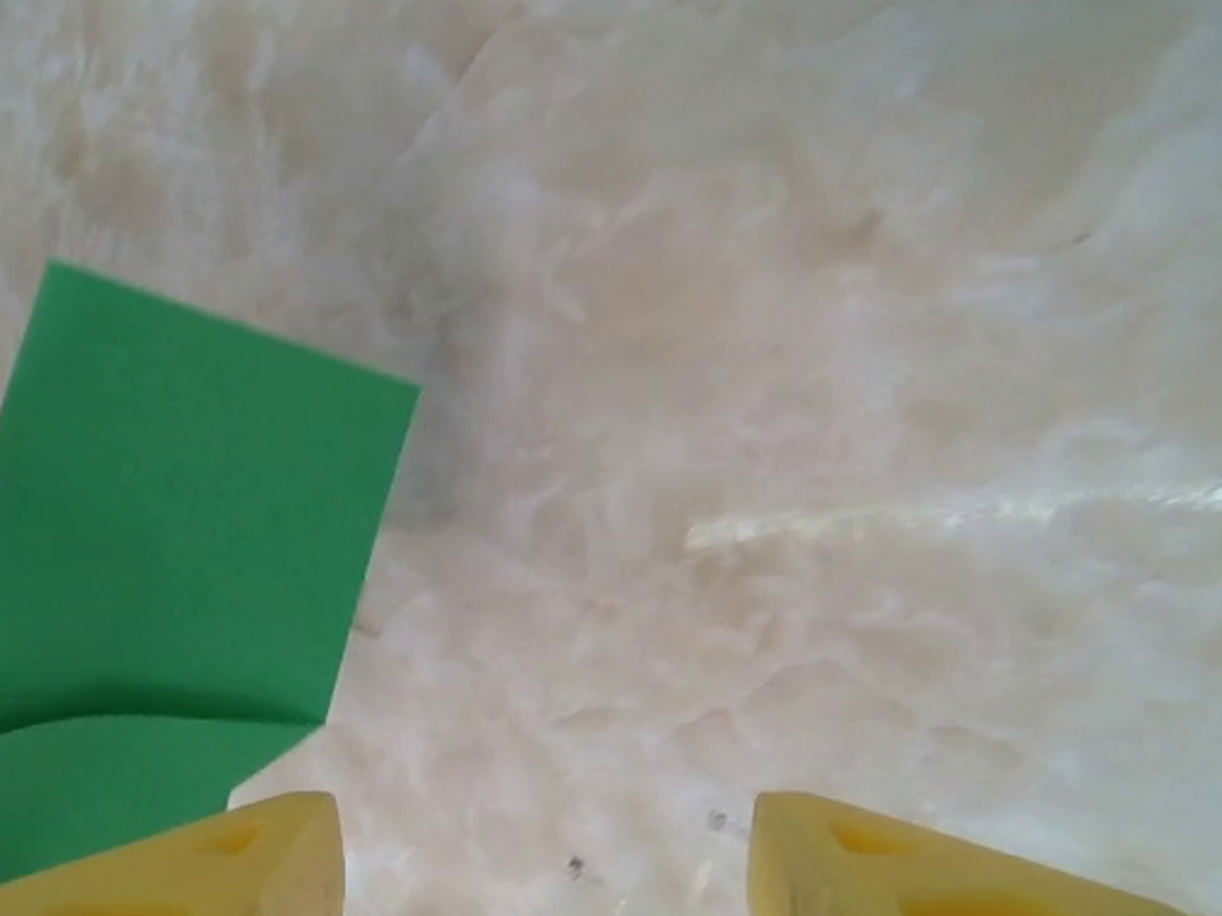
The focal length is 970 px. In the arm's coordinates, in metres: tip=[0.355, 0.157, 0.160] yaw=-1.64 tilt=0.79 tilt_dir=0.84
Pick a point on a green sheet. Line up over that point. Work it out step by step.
Green sheet: at (189, 473)
Spot straight below the gripper: (970, 631)
Gap right in the picture ≈ -0.131 m
Gap up in the picture ≈ 0.036 m
Picture right, in the arm's axes = (cos(yaw), sin(yaw)) = (cos(-1.64), sin(-1.64)) = (-0.069, -0.998)
Picture up, in the arm's axes = (-sin(yaw), cos(yaw)) = (0.998, -0.069)
Move = gap right * picture right + gap up * picture up = -0.131 * (-0.069, -0.998) + 0.036 * (0.998, -0.069) = (0.045, 0.128) m
New position = tip + move = (0.355, 0.157) + (0.045, 0.128) = (0.400, 0.285) m
Distance to move = sqrt(0.045^2 + 0.128^2) = 0.136 m
Lined up already (within 0.02 m)? 0.136 >= 0.02, so no
